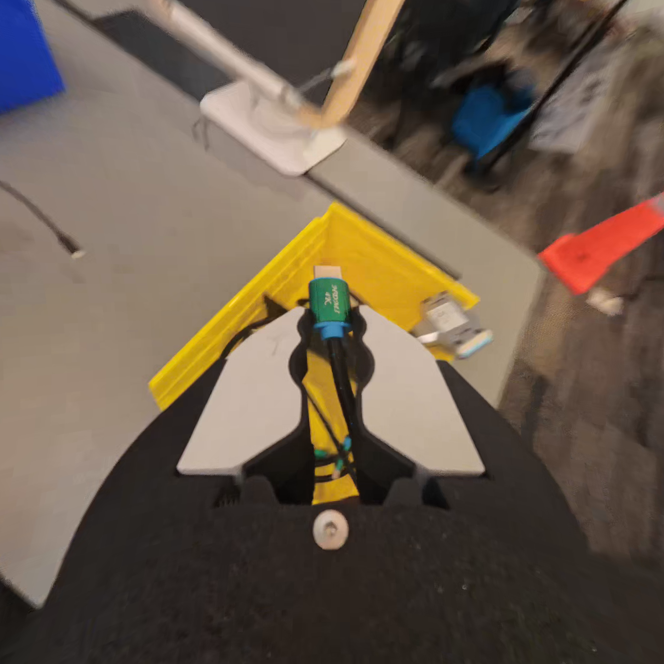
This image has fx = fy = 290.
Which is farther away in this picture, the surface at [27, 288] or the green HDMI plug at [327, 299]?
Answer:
Farther: the surface at [27, 288]
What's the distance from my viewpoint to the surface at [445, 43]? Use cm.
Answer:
The depth is 129.3 cm.
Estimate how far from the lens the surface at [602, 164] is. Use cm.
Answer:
Its depth is about 210.7 cm.
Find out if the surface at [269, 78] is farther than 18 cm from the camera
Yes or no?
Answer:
Yes.
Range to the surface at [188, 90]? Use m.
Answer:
Around 0.513 m.
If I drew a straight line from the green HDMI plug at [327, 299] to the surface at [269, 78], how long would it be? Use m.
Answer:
It comes to 0.386 m.
